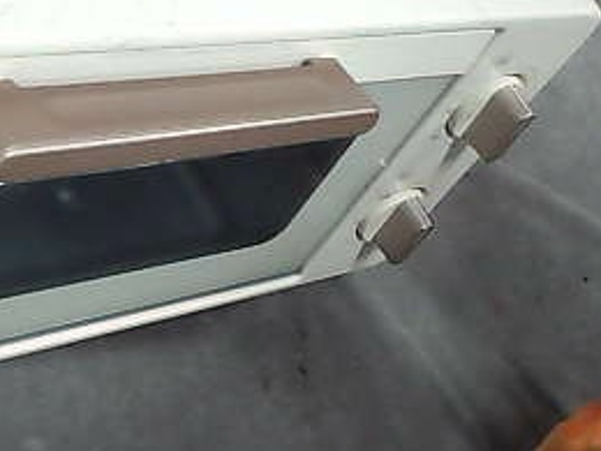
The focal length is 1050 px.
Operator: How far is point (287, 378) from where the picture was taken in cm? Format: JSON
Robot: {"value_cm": 50.7}
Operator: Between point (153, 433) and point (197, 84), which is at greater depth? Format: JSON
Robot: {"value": "point (153, 433)"}
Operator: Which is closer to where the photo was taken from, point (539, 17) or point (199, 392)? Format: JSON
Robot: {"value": "point (539, 17)"}
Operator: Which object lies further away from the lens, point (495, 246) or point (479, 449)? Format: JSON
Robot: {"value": "point (495, 246)"}
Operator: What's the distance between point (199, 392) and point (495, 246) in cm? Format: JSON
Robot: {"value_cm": 25.4}
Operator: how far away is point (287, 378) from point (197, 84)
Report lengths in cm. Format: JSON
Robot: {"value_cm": 23.7}
